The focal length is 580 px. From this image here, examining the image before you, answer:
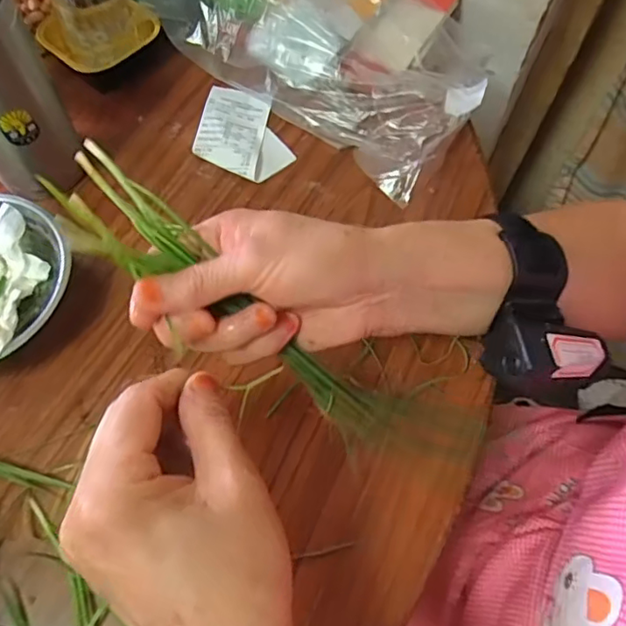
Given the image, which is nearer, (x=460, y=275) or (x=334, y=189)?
(x=460, y=275)

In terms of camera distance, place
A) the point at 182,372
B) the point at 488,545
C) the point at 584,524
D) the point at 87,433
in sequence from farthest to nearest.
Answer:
1. the point at 488,545
2. the point at 87,433
3. the point at 584,524
4. the point at 182,372

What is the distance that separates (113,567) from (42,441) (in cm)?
17.6

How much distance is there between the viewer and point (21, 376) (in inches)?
15.36

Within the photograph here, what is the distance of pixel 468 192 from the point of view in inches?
18.14

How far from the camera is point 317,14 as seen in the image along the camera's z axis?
1.485ft

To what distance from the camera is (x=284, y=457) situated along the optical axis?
15.38 inches

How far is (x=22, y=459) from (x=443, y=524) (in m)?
0.255

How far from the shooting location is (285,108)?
1.551 ft

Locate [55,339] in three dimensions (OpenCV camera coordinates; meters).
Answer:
(-0.172, 0.014, 0.397)

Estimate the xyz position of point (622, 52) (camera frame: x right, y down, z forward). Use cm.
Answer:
(42.6, -36.0, 74.5)

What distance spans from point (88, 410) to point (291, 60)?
0.311 m

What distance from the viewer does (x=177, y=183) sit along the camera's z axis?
0.453 m

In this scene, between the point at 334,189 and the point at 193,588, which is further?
the point at 334,189

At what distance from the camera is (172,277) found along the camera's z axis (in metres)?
0.286

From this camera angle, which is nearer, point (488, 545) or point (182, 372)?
point (182, 372)

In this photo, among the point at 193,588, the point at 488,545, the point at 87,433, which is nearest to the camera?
the point at 193,588

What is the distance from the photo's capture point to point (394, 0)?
0.494m

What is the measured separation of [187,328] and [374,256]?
0.098 m

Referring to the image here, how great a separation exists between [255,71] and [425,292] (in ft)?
0.919

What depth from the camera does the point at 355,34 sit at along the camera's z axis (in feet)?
1.541

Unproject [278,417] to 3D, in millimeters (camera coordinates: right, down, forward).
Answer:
(-22, 64, 399)

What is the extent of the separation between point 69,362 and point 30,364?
25 mm
